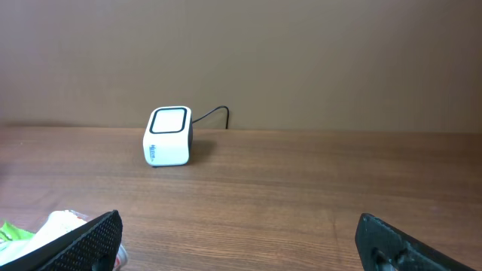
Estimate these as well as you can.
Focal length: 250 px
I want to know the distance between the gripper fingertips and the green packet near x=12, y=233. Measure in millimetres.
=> Roughly 381 millimetres
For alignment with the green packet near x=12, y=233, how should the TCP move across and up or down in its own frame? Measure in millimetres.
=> Left: 296 millimetres, then down: 178 millimetres
